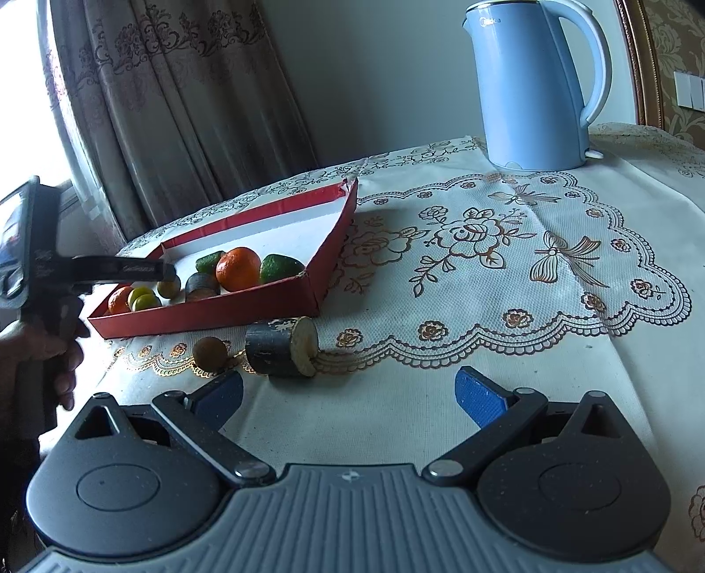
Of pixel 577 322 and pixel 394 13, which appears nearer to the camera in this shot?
pixel 577 322

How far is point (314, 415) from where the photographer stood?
0.167 m

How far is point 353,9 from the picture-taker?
2.740 ft

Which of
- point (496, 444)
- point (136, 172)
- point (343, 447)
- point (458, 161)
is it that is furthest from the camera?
point (136, 172)

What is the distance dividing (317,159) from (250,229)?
41.80 inches

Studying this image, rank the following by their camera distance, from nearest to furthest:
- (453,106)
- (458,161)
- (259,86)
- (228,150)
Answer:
1. (458,161)
2. (453,106)
3. (228,150)
4. (259,86)

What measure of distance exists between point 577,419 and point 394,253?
0.221 meters

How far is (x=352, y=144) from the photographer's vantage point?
1.213 metres

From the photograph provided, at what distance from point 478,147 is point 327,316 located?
0.401 metres

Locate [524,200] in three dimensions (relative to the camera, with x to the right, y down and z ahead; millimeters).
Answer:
(172, -91, 283)

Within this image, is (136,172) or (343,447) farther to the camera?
(136,172)

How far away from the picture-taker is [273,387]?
0.628 feet

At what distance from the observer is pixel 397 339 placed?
0.196m

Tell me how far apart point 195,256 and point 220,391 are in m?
0.374

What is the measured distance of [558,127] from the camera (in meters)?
0.303

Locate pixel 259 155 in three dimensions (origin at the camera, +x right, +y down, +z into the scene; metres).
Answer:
(-0.352, -0.541, 1.189)

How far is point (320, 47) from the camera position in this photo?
994mm

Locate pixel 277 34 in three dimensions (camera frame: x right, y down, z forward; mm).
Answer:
(-293, -1064, 1023)

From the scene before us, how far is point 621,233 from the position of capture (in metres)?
0.198

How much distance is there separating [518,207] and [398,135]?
3.116 ft

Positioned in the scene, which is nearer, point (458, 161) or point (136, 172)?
point (458, 161)

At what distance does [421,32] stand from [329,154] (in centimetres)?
65.2

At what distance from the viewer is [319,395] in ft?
0.582
